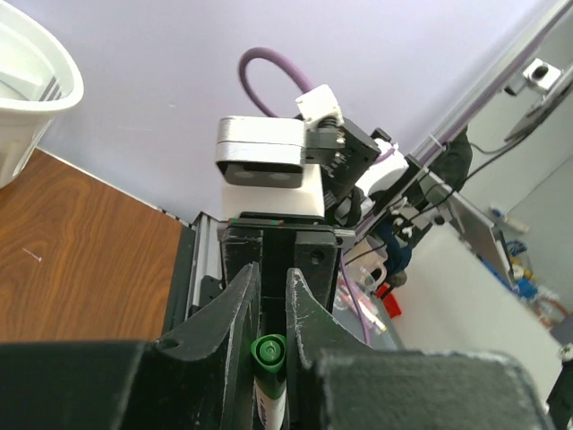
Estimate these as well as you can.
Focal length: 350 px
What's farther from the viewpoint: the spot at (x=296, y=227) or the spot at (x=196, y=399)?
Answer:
The spot at (x=296, y=227).
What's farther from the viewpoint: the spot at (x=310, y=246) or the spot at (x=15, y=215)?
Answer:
The spot at (x=15, y=215).
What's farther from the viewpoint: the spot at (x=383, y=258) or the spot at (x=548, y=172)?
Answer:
The spot at (x=548, y=172).
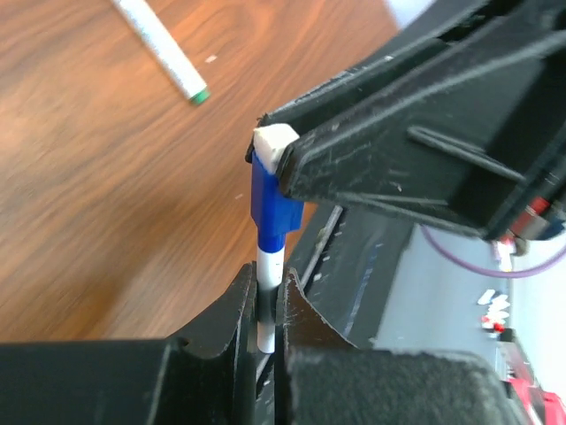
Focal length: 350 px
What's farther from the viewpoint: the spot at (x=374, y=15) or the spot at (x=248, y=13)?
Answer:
The spot at (x=374, y=15).
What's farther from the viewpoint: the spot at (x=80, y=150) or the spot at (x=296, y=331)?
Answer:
The spot at (x=80, y=150).
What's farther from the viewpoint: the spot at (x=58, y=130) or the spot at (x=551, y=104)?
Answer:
The spot at (x=58, y=130).
